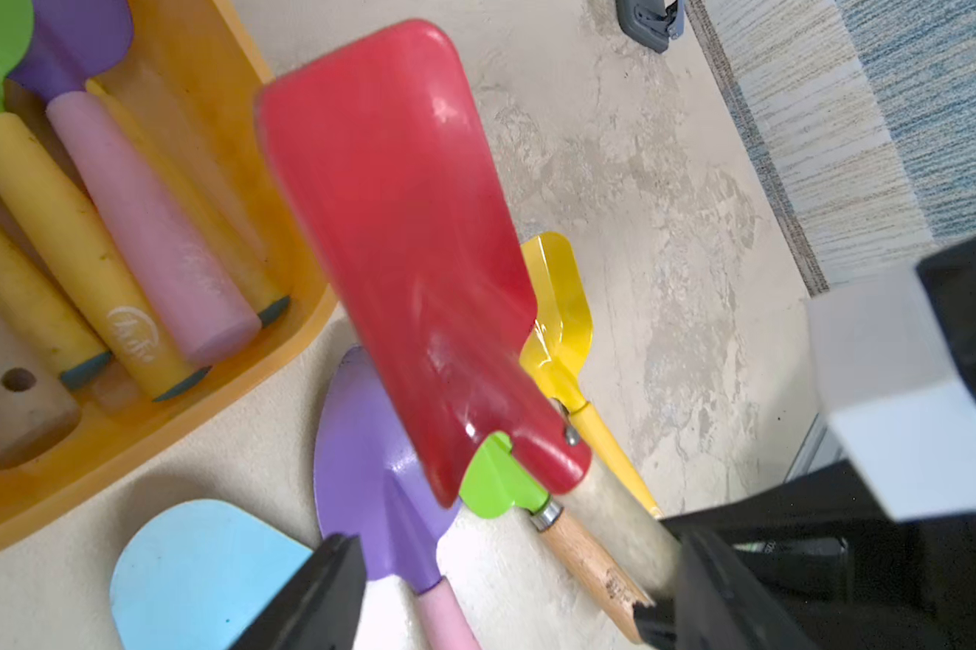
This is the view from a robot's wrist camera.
Operator: How far does the yellow-orange storage box @ column 185, row 37 sit from the gripper fingertips, in metres? No need to be exact. Answer in JSON.
Robot: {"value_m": 0.22}
